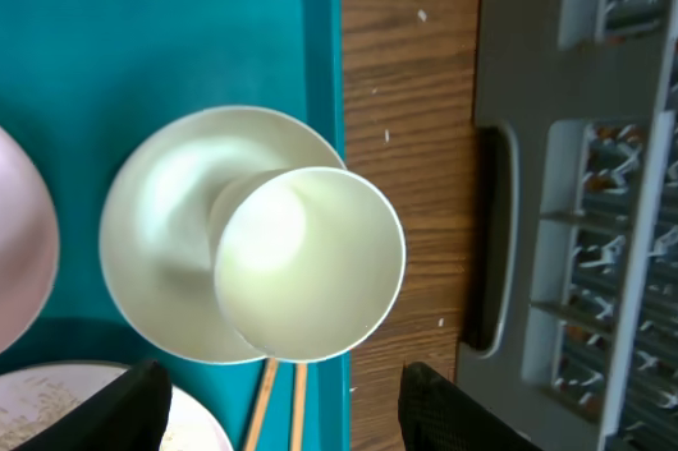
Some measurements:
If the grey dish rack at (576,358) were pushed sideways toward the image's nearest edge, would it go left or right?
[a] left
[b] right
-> [b]
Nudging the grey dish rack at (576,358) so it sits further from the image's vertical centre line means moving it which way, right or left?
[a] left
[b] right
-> [b]
